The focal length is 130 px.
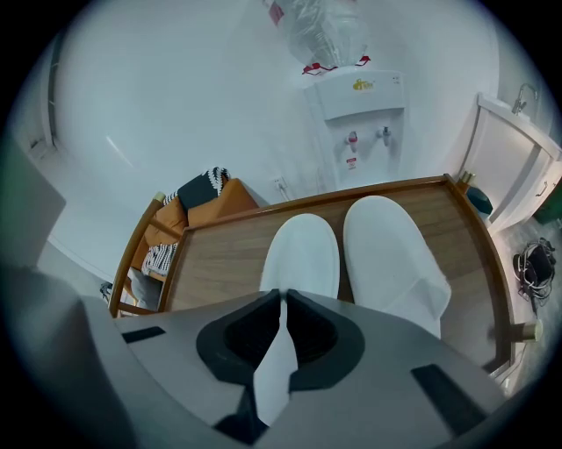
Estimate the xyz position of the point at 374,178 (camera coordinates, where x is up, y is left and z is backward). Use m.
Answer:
(0.181, -0.350, -0.436)

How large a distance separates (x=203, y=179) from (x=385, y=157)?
98.2cm

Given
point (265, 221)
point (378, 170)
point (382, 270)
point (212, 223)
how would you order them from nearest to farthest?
point (382, 270), point (265, 221), point (212, 223), point (378, 170)

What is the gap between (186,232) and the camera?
0.36 metres

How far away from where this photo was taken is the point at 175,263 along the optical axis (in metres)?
0.31

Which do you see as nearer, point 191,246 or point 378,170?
point 191,246

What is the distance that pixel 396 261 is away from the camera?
0.413 ft

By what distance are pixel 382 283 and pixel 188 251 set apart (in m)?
0.42

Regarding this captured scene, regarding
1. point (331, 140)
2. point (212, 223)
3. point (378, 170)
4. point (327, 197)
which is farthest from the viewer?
point (378, 170)

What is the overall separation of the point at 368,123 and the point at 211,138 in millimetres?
748

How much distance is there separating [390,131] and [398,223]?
1.176ft

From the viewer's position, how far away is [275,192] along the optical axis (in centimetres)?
90.0

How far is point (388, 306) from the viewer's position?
0.395 ft

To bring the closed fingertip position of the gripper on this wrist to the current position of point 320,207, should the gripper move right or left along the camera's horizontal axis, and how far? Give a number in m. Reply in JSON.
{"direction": "right", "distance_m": 0.069}

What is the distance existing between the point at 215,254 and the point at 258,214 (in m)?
0.13

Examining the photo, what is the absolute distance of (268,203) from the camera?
39.10 inches

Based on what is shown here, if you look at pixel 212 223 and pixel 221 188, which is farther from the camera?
pixel 221 188

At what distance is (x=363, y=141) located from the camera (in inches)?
13.14

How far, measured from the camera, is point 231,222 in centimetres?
29.0

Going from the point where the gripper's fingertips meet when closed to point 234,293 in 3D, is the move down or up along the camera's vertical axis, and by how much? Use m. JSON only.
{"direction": "down", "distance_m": 0.059}

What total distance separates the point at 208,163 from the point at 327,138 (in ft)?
2.45

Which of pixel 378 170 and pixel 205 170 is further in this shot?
pixel 205 170

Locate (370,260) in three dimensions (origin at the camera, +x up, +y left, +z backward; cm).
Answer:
(-4.2, -10.4, -14.0)

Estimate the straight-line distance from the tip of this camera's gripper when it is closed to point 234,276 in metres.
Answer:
0.14

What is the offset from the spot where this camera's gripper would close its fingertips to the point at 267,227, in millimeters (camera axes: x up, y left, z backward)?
(49, 22, -134)

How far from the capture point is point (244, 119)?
20.85 inches

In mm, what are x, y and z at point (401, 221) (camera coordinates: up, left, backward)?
(5, -156, -140)
